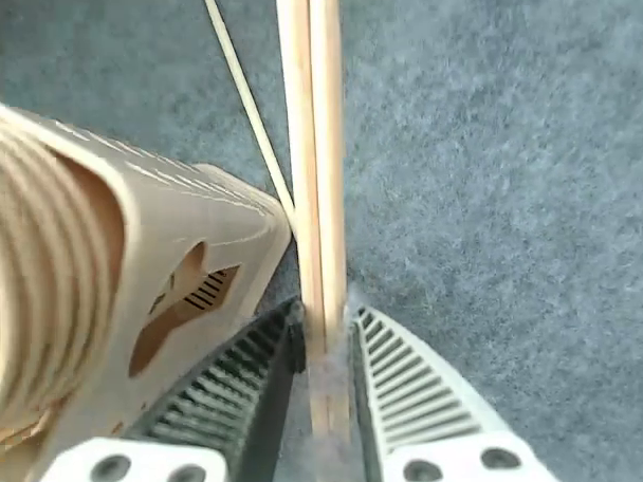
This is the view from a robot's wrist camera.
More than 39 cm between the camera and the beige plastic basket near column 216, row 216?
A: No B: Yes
A

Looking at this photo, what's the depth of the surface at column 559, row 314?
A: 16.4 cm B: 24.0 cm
B

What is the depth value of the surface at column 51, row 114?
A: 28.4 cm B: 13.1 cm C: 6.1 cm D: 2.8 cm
A

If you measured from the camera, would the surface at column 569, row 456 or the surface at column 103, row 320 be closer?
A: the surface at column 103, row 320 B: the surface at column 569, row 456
A

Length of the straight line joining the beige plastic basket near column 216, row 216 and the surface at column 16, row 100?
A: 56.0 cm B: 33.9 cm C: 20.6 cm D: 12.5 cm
C

